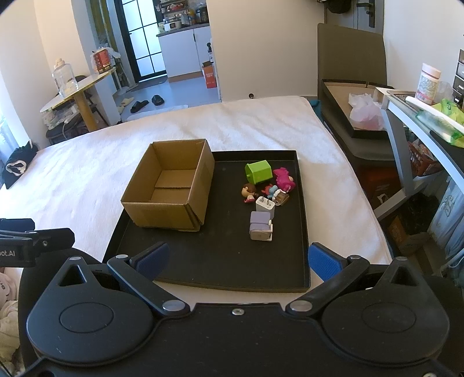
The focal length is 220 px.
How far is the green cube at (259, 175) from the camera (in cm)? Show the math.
Real size ≈ 5.0 cm
Edge pixels: (256, 162), (261, 183)
Size in pixels = sqrt((261 - 256)^2 + (183 - 162)^2) = 22 px
Depth = focal length * real size / size in pixels = 220 * 5.0 / 22 = 50.0 cm
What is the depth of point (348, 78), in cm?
80.1
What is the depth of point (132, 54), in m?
2.666
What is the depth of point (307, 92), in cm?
174.6
